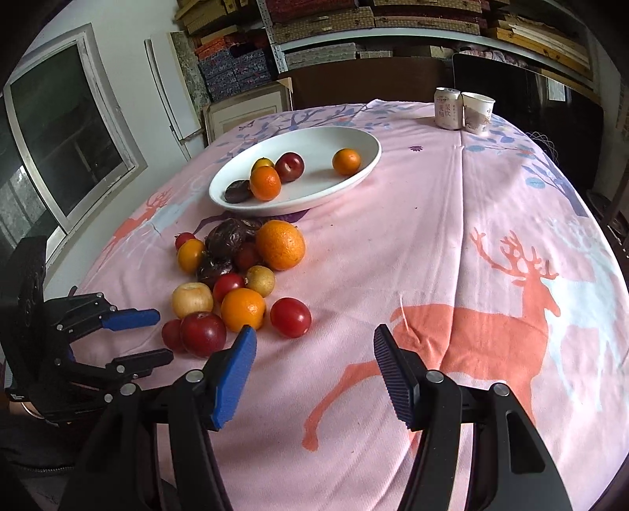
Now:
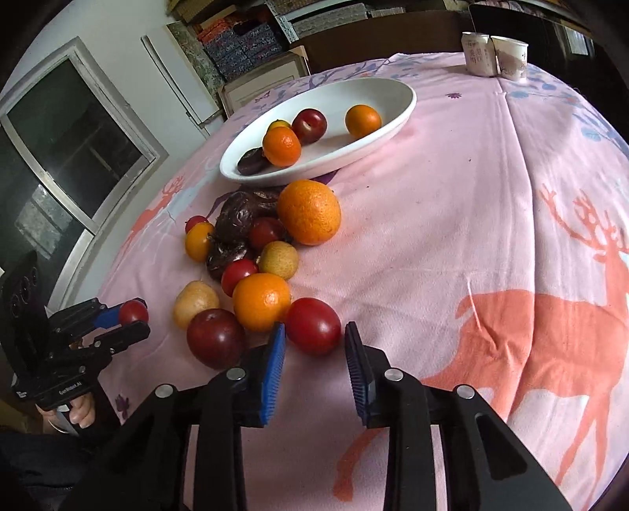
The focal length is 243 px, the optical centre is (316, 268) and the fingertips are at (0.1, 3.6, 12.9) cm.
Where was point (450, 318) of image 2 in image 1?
[386, 321]
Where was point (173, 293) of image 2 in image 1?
[161, 297]
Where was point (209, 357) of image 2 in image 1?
[199, 349]
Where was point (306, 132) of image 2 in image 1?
[286, 173]
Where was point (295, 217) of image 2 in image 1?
[269, 252]
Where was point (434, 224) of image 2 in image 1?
[379, 256]
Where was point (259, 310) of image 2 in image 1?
[241, 316]
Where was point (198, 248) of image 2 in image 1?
[190, 261]
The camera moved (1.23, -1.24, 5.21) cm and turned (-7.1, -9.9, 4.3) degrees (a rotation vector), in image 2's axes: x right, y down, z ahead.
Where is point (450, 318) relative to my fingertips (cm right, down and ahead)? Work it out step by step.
Match in image 1: (386, 321)
Lens distortion: noticeable, but triangulation still works here
Without the rotation = (386, 321) rotated by (7.1, 9.9, -4.3) degrees = (435, 285)
Parallax in y = 285 - 318 = -33 px
Pixels from centre = 285 - 268 = 17 px
Depth = (focal length * move down - pixels from centre * move ahead) / parallax = (243 * (-1.24) - 17 * 5.21) / (-33) = (-301.32 - 88.57) / (-33) = -389.89 / (-33) = 11.8 cm
Right of the camera: about 7.5 cm
Down from the camera: about 2.8 cm
From the fingertips = (right, down, depth) - fingertips = (7.5, 2.8, 11.8) - (0.1, 3.6, 12.9) = (7.4, -0.8, -1.1) cm
Would closing now pinch that exact spot? no
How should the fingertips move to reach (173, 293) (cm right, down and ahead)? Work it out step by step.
Match in image 1: (161, 297)
Lens distortion: too large to triangulate
Estimated depth: about 22.0 cm
Right of the camera: about -14.8 cm
Down from the camera: about 2.6 cm
From the fingertips = (right, down, depth) - fingertips = (-14.8, 2.6, 22.0) - (0.1, 3.6, 12.9) = (-14.9, -1.0, 9.1) cm
Would closing now pinch that exact spot? no
